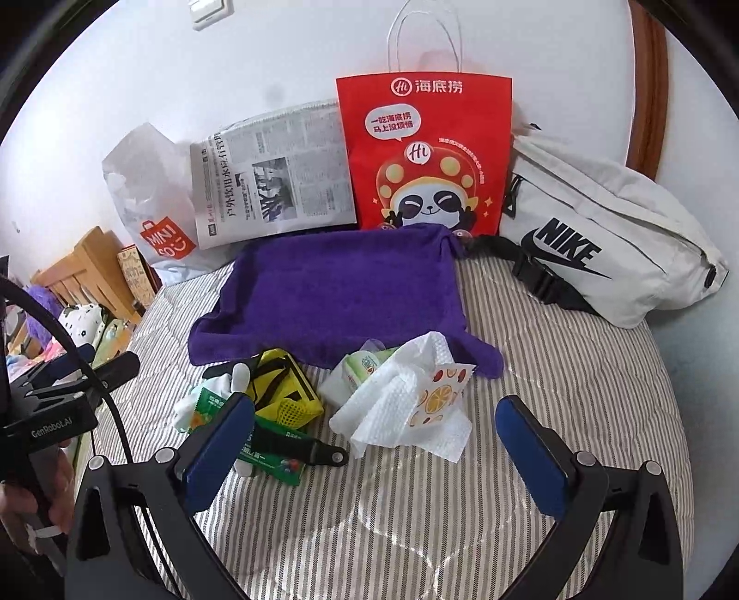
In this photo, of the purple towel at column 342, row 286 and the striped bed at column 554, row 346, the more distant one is the purple towel.
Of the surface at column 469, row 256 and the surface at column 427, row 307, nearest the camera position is the surface at column 427, row 307.
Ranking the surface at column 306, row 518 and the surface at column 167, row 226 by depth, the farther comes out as the surface at column 167, row 226.
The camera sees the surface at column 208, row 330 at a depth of 13.3in.
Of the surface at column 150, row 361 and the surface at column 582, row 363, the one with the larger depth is the surface at column 150, row 361.
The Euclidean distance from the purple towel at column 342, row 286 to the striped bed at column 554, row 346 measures 11.7in.
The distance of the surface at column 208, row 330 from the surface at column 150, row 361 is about 6.2in.
